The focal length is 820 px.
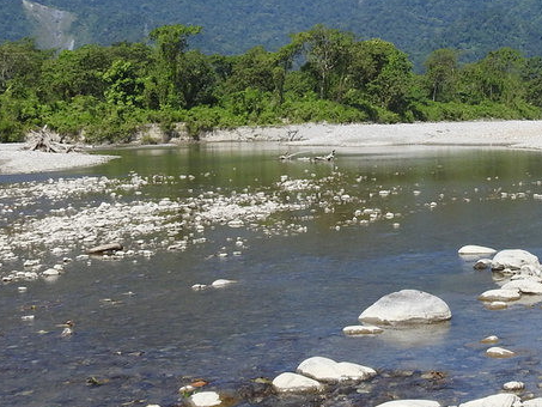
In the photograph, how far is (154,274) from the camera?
14915 mm

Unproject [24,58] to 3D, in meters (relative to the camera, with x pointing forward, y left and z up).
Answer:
(82.93, 21.63, 13.21)

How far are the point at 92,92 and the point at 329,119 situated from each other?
21093mm

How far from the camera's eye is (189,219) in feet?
72.7

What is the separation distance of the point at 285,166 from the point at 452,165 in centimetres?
857

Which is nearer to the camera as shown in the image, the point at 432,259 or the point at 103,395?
the point at 103,395

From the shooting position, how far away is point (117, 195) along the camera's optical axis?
29.5m

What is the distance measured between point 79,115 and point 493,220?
189 feet

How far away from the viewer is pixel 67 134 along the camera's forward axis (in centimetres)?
6972

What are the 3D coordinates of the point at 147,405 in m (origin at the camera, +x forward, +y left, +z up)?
(8.29, 1.13, -1.94)

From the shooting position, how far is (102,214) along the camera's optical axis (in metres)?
23.9

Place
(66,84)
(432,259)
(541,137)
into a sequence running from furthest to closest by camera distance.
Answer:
(66,84), (541,137), (432,259)

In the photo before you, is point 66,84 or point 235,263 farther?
point 66,84

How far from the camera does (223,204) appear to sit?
25.5 m

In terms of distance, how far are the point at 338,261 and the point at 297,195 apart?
11.9m

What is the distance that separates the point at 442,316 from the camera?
10274 mm

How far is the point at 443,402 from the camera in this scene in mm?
7438

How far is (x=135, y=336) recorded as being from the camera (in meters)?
10.8

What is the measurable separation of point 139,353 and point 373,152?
44.2 metres

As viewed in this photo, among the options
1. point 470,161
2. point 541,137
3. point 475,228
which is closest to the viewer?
point 475,228

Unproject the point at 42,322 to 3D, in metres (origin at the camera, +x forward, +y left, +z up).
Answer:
(11.95, 2.94, -1.61)

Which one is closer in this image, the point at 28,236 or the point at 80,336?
the point at 80,336

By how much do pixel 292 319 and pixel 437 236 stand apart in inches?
269
